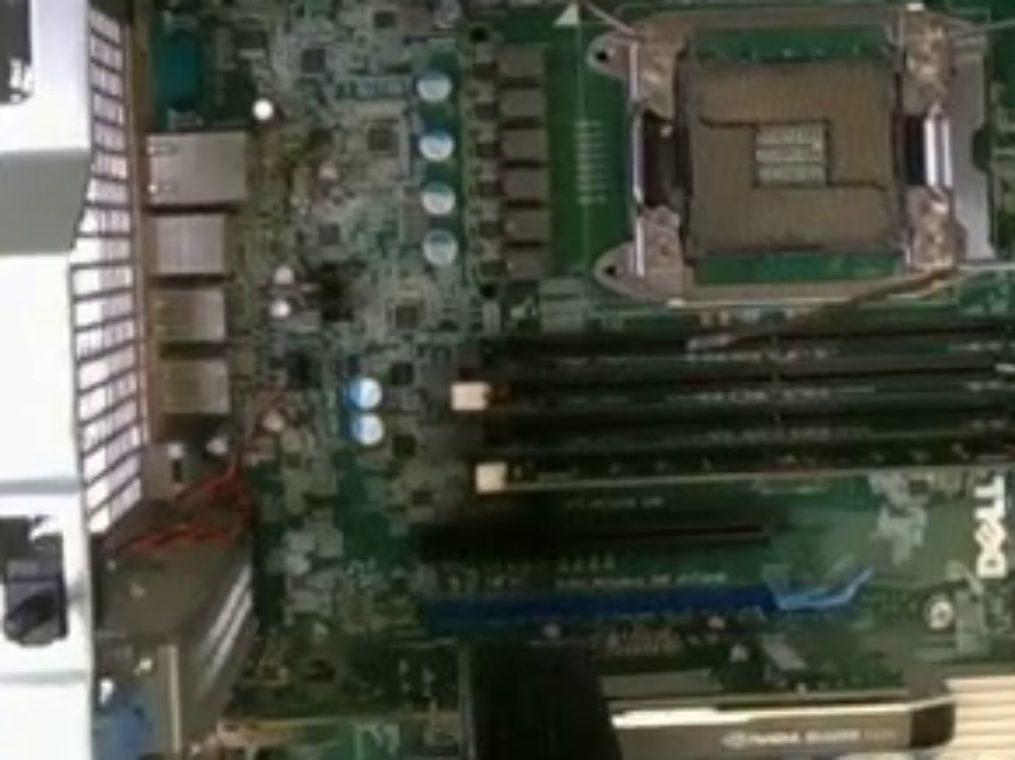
A grasp on the CPU socket requires a jaw opening of about 3.5 inches.
Measured from the camera, the CPU socket is 14.0 inches away.
The estimated distance from the CPU socket at pixel 803,169 to the motherboard at pixel 743,250 is 1.0 inches.
